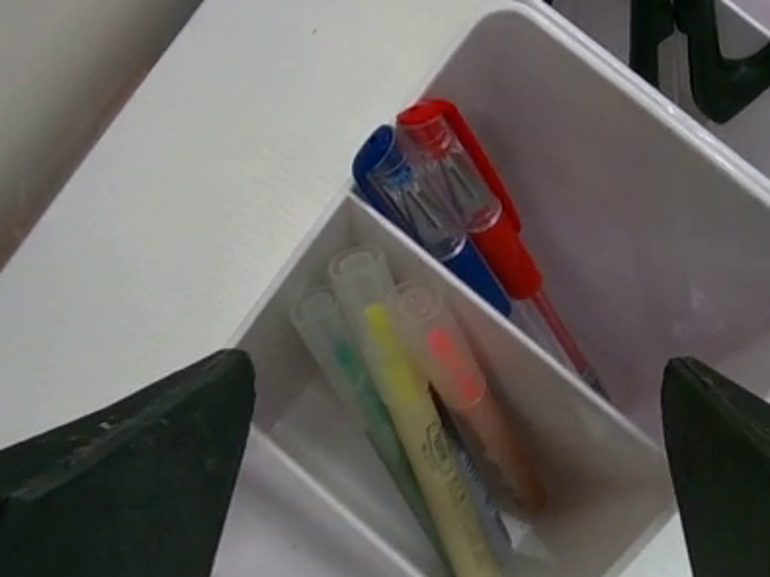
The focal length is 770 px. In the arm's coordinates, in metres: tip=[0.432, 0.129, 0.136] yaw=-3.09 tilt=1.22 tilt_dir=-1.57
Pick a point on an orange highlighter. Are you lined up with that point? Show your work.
Orange highlighter: at (425, 323)
Spot straight below the gripper: (438, 399)
Error right in the picture ≈ -0.004 m
Error up in the picture ≈ 0.014 m
Picture right, in the arm's axes = (cos(yaw), sin(yaw)) = (cos(-3.09), sin(-3.09)) = (-0.999, -0.052)
Picture up, in the arm's axes = (-sin(yaw), cos(yaw)) = (0.052, -0.999)
Move = error right * picture right + error up * picture up = -0.004 * (-0.999, -0.052) + 0.014 * (0.052, -0.999) = (0.005, -0.014) m
Goal = tip + move = (0.432, 0.129) + (0.005, -0.014) = (0.437, 0.115) m
Length of the move = sqrt(0.005^2 + (-0.014)^2) = 0.015 m
Lined up (within 0.02 m)? 0.015 < 0.02, so yes
